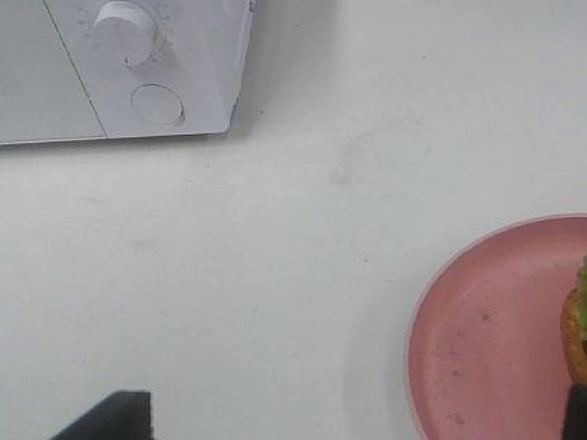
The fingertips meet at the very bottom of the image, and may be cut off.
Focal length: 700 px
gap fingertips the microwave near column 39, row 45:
44 centimetres
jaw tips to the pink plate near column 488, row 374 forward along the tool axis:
24 centimetres
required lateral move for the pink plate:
Right
